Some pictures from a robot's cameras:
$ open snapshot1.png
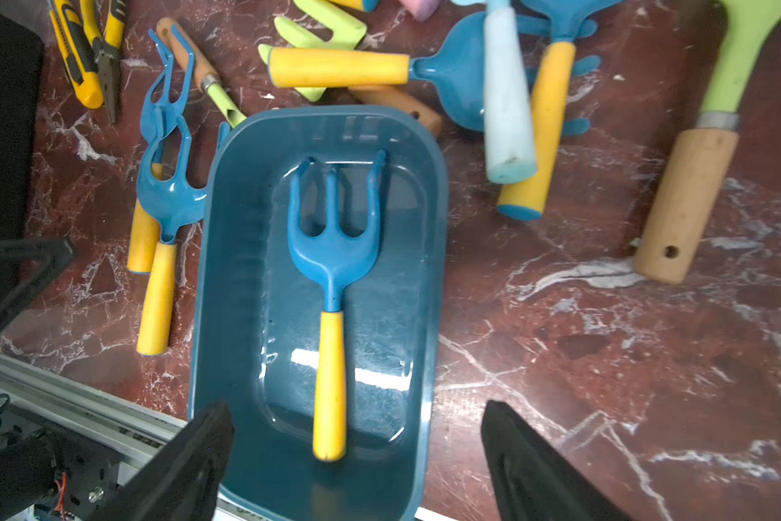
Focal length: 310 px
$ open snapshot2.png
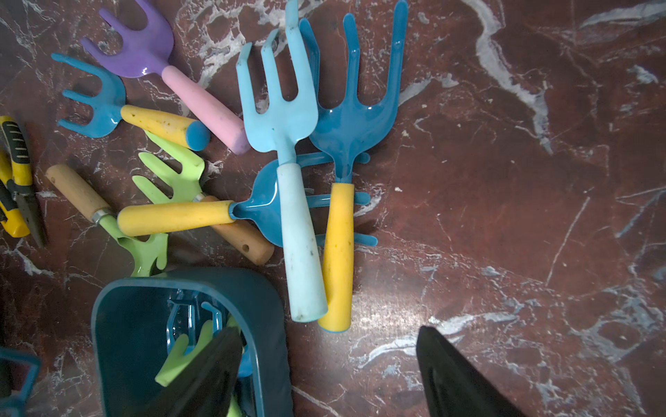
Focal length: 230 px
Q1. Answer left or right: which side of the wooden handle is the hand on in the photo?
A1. Right.

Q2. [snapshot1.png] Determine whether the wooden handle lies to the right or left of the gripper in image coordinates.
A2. Right.

